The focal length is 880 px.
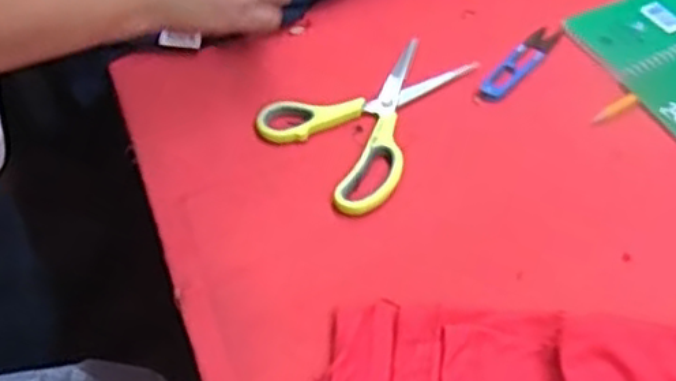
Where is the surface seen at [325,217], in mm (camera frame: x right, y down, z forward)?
(-9, 18, 600)

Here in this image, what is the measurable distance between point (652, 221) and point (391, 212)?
17.4 cm

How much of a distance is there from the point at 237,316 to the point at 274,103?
0.620 ft

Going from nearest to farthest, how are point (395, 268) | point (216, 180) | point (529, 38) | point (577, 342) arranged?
1. point (577, 342)
2. point (395, 268)
3. point (216, 180)
4. point (529, 38)

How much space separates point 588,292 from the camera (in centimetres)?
54.5

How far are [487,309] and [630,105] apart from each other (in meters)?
0.21

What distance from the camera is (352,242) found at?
22.97 inches

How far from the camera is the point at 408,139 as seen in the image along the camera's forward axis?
2.096 feet

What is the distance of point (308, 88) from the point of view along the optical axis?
0.69m

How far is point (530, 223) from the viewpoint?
585 millimetres

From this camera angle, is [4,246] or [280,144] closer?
[280,144]

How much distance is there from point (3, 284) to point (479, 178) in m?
0.43

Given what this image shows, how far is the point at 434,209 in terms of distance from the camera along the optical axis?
59.5 cm

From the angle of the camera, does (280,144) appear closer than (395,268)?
No

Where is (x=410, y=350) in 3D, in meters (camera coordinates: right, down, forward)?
(0.043, 0.095, 0.524)

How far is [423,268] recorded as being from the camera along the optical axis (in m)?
0.56

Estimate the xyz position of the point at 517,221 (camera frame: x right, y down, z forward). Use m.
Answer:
(0.120, 0.021, 0.587)

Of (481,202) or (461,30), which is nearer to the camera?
(481,202)

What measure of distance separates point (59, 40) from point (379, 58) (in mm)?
251

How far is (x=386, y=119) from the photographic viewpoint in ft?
2.15

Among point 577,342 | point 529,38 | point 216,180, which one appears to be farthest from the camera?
point 529,38

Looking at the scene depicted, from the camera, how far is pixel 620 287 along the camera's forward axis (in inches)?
21.48

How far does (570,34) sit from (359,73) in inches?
6.98
